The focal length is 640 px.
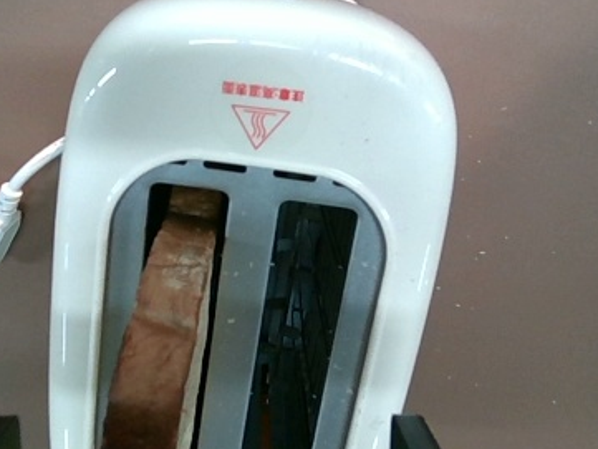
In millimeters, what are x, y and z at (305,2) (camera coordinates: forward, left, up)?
(192, -2, 67)

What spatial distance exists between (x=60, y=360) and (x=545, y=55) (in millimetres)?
289

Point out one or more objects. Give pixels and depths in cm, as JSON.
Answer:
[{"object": "white toaster", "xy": [260, 113], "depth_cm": 18.9}]

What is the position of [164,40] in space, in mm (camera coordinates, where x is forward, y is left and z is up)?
(183, 39, 54)

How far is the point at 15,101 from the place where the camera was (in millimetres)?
344

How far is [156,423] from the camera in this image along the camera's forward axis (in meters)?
0.15

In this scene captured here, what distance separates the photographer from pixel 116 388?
6.01 inches

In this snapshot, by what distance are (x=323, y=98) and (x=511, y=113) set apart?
0.21 meters

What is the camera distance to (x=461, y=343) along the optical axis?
414 mm

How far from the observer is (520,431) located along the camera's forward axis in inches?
17.31

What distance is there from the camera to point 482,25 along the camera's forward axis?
1.130ft

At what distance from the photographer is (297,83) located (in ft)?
0.61

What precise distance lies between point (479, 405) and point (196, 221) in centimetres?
28.8

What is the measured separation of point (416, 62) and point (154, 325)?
4.28 inches

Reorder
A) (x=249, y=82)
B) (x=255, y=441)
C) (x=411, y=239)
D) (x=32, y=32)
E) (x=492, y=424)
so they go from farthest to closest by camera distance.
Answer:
1. (x=492, y=424)
2. (x=32, y=32)
3. (x=255, y=441)
4. (x=411, y=239)
5. (x=249, y=82)

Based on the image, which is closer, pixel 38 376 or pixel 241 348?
pixel 241 348

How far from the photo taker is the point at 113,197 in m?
0.20

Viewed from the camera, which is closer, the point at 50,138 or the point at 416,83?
the point at 416,83
